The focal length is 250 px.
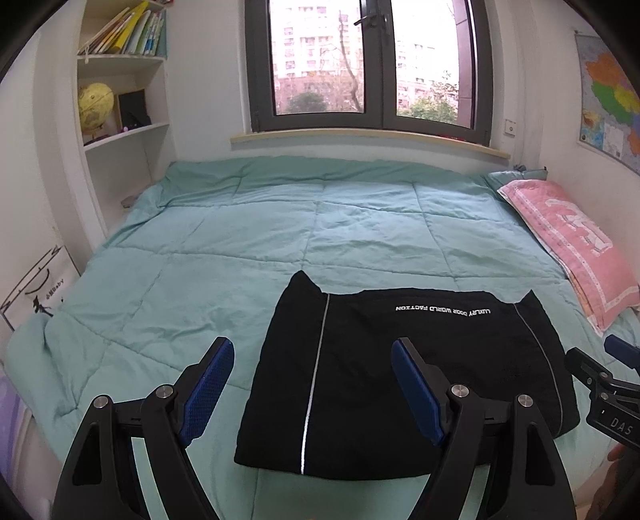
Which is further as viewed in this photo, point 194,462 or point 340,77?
point 340,77

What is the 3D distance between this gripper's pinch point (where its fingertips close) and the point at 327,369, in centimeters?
17.0

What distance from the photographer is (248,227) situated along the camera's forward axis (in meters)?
0.67

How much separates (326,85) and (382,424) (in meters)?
1.15

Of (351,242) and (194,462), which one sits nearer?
(194,462)

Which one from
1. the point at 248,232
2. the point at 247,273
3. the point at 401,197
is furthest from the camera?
the point at 401,197

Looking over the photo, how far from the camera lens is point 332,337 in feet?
1.06

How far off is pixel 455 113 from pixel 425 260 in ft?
2.89

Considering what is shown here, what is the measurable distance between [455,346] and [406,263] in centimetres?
29.2

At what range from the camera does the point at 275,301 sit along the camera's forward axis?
461 millimetres

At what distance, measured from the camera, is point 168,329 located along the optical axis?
40.6 centimetres

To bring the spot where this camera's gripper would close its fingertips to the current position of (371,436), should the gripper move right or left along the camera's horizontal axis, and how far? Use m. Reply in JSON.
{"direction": "right", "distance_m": 0.058}

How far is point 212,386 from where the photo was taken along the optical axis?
0.09m

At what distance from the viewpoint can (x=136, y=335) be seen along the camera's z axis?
386 mm

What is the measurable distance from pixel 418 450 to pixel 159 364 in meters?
0.41

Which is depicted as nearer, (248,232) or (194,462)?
(194,462)

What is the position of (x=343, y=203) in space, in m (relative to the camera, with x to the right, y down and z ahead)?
(0.090, -0.224, 0.772)

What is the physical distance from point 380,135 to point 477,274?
66.2 cm

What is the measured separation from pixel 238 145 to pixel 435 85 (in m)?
0.94

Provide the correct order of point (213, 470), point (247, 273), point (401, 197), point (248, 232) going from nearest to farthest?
point (213, 470)
point (247, 273)
point (248, 232)
point (401, 197)

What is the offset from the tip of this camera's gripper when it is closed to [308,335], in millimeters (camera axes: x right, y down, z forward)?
(-10, 48, 193)

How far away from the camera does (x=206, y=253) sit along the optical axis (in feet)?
1.94

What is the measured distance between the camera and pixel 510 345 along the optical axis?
27.5cm

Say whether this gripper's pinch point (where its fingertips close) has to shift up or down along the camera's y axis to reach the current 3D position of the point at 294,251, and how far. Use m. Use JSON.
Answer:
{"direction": "up", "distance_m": 0.087}

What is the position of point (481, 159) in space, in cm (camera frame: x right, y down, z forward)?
(74.7, -51.1, 84.8)

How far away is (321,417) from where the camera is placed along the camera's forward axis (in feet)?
0.75

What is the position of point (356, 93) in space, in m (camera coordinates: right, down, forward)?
(0.173, -0.772, 0.853)
